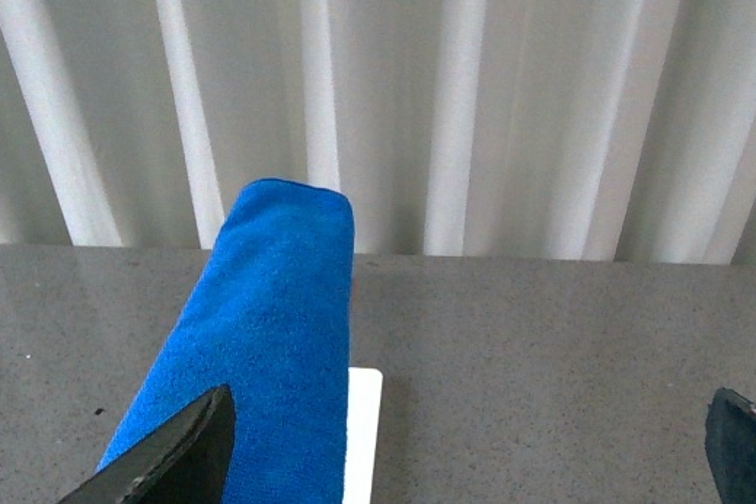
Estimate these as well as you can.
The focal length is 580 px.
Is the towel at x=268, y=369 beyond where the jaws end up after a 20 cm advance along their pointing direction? no
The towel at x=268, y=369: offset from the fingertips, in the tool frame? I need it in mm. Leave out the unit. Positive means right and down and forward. [-73, 93, 131]
